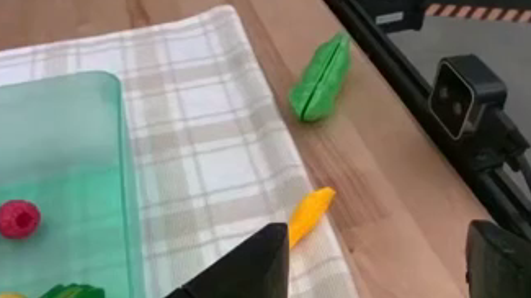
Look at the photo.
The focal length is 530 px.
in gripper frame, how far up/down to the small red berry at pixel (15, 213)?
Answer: You'd move 0.075 m down.
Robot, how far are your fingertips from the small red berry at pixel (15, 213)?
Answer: I estimate 0.264 m.
